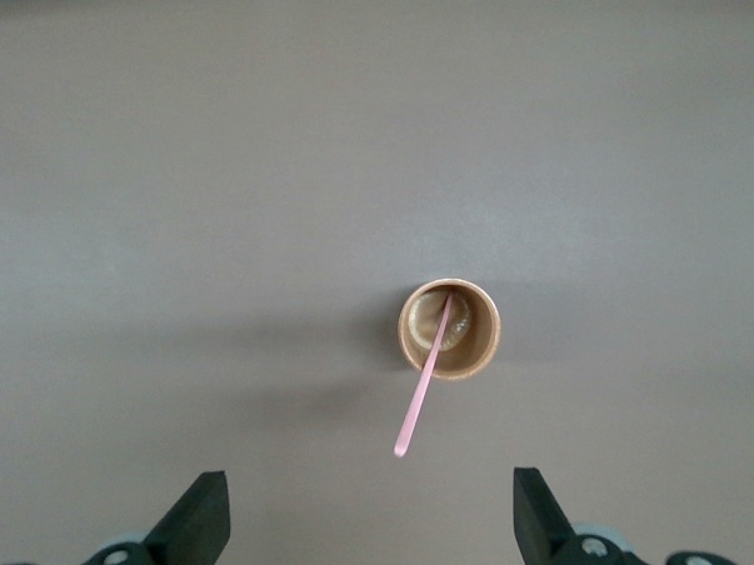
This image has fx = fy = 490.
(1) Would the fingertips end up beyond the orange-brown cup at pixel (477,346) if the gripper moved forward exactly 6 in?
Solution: nope
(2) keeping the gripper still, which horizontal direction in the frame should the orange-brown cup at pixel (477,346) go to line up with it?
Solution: left
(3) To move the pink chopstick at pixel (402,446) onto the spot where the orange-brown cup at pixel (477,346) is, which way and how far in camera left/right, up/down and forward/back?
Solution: right by 2.6 in, then up by 2.7 in, then forward by 2.6 in
